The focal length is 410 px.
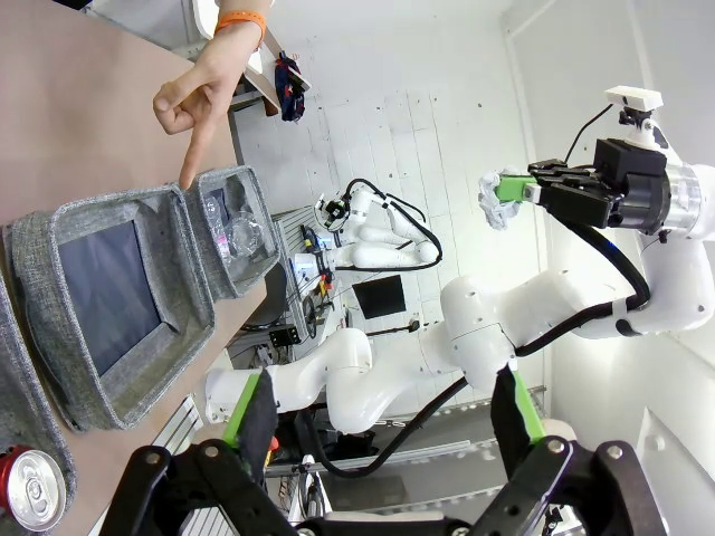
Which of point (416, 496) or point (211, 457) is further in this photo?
point (416, 496)

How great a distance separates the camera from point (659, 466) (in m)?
1.793

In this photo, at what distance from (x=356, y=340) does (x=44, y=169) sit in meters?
0.735

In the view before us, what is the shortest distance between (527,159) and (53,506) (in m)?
3.609

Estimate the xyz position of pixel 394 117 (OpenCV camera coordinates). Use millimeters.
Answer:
(288, -1307, 3210)

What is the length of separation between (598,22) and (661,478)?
271.9cm

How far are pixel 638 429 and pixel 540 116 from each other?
240.7 cm

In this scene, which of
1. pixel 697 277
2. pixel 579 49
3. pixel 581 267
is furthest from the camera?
pixel 581 267

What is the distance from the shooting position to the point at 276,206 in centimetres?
351.4

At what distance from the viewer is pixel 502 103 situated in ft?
10.147

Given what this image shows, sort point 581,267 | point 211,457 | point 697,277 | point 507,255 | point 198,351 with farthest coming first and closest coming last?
1. point 507,255
2. point 581,267
3. point 198,351
4. point 697,277
5. point 211,457

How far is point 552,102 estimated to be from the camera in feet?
8.408

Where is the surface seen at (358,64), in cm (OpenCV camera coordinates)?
(-2.0, -176.9, 310.4)

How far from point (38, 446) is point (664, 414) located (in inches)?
103.13

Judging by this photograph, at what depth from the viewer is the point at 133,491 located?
80 mm

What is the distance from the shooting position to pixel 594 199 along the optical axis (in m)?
0.309

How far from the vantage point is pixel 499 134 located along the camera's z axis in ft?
10.383

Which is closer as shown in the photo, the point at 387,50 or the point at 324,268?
the point at 324,268

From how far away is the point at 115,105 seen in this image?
1.582ft

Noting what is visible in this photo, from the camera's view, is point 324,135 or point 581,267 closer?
point 581,267

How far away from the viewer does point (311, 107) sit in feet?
10.640

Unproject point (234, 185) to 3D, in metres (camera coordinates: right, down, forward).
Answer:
(-0.278, -0.196, 0.852)

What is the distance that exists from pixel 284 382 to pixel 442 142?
284.7 cm
